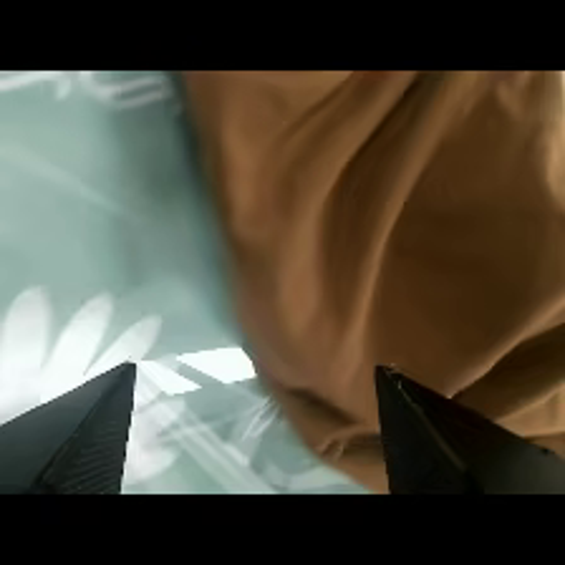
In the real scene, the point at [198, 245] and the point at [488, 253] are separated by 136 mm, point to point.
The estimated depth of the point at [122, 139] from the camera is 170 mm.
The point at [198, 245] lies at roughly 201 mm from the camera.
